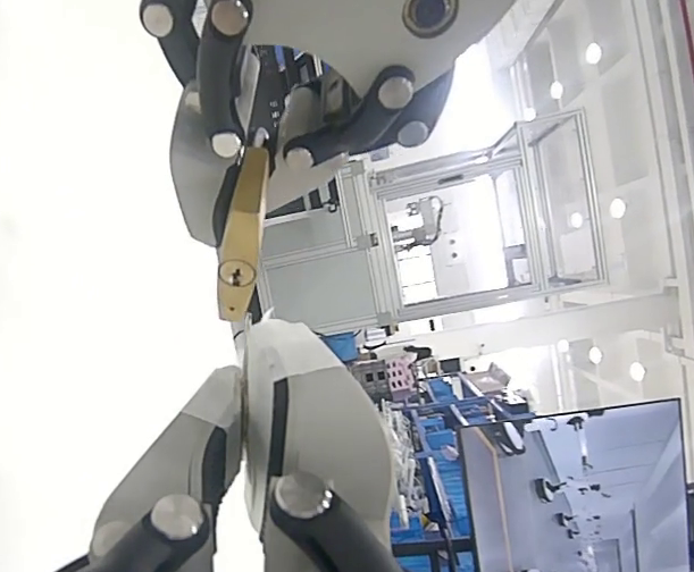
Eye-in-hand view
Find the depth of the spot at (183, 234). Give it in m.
0.511 m
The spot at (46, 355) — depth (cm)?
25.7 cm
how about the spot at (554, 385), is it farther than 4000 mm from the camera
yes
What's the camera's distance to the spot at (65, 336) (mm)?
277 mm
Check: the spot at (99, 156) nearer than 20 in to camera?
yes
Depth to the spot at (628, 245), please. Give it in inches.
226.7 in
